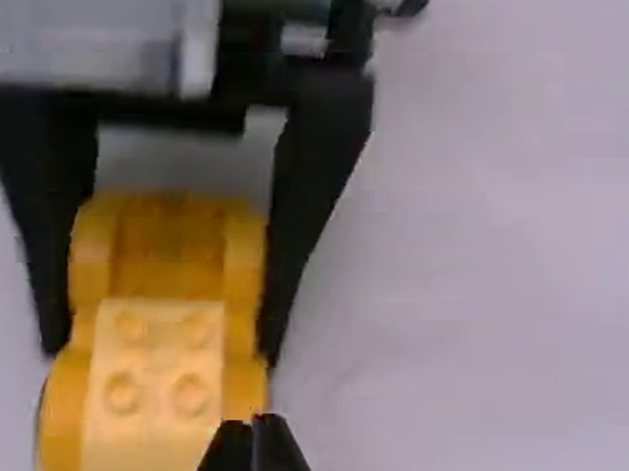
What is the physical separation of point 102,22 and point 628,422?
0.628 feet

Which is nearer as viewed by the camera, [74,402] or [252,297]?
[74,402]

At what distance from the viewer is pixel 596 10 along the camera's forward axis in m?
0.32

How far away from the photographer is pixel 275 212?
0.17m

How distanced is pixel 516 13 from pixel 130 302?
9.31 inches

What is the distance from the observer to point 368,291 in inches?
8.63

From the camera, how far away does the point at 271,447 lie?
0.264 feet

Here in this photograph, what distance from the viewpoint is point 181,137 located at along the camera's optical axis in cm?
24.4

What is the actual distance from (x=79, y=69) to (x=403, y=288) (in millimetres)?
142

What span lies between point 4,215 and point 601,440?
0.675 feet

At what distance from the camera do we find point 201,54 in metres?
0.11

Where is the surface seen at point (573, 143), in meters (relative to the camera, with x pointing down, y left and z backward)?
(-0.037, -0.104, -0.269)

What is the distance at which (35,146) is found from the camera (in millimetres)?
155

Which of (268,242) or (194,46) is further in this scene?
(268,242)

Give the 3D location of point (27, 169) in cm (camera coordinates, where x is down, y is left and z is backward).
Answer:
(-1.7, 7.3, -15.7)

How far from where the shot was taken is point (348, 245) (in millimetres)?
228

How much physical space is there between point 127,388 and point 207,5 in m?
0.09

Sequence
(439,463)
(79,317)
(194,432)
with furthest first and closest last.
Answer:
1. (439,463)
2. (79,317)
3. (194,432)

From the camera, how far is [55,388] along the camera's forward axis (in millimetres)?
151

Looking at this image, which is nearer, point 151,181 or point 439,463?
point 439,463

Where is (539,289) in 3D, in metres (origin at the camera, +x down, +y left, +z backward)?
(0.018, -0.076, -0.229)

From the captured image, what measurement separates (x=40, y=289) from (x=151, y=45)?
9.3 centimetres

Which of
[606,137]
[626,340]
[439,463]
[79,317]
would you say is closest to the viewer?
[79,317]
